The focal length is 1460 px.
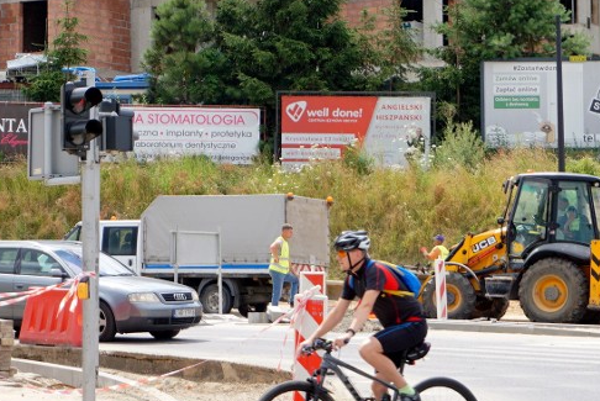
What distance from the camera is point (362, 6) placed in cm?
5891

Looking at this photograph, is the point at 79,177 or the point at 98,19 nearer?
the point at 79,177

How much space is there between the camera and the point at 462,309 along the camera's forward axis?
91.3 ft

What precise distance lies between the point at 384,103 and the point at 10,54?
2347 centimetres

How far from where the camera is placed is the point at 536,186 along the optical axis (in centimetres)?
2747

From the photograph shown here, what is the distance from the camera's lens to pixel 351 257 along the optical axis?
10.2 m

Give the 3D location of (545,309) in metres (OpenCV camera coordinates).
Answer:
(4.50, 1.99, 26.96)

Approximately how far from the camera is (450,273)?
28.1 metres

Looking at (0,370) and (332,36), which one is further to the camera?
(332,36)

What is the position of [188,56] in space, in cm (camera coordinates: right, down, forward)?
(-392, -506, 5113)

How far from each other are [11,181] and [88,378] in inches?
1421

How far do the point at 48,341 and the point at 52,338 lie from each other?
0.07 meters

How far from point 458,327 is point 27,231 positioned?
857 inches

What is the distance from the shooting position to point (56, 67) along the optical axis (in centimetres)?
5435

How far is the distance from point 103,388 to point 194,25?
3808cm

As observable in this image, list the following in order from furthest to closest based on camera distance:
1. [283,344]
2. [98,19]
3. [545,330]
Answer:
[98,19] → [545,330] → [283,344]

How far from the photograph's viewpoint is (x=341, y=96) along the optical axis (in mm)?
44968

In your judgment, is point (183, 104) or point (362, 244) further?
point (183, 104)

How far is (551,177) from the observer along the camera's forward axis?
2736cm

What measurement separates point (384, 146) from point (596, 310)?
725 inches

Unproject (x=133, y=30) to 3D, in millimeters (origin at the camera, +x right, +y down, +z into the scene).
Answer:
(-7328, -7517, 64325)

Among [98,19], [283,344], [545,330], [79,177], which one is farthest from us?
[98,19]

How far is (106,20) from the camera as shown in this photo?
6315cm
